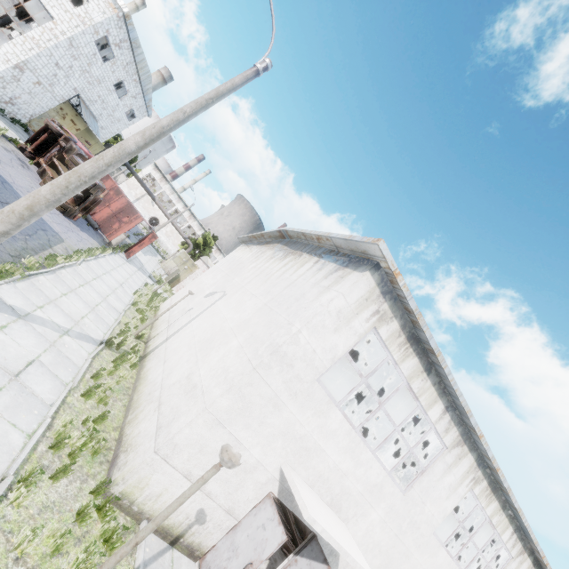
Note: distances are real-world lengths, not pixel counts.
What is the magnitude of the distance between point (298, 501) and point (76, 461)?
4533 millimetres

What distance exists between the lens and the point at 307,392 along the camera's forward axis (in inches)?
280

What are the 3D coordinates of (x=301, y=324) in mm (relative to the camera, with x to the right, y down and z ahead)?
(418, 954, 6859)

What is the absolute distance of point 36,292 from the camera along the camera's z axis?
889 cm

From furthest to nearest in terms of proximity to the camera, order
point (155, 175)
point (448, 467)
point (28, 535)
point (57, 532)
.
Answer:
point (155, 175), point (448, 467), point (57, 532), point (28, 535)

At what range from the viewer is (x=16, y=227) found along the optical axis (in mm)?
5980

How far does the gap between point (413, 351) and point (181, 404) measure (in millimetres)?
6419

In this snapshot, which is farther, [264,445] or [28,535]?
[264,445]

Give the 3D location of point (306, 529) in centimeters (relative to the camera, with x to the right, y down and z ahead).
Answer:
(99, 1112, 1292)

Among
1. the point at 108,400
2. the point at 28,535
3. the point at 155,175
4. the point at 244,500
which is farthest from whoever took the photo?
the point at 155,175

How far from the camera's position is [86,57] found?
21.4 meters

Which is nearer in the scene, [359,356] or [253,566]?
[253,566]

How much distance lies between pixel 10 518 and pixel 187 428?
2790 mm

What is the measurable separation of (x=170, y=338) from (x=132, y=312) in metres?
4.72

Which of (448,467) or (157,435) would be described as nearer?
(157,435)

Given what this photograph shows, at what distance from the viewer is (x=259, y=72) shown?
718cm

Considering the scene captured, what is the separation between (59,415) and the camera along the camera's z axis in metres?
6.30

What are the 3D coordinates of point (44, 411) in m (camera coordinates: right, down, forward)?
(-5.10, 2.69, 6.04)

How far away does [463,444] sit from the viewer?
962 cm

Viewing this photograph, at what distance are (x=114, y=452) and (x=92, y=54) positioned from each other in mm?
27906

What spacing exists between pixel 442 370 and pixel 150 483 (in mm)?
7937

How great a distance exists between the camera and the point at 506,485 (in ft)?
33.5

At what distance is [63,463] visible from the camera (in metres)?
5.58
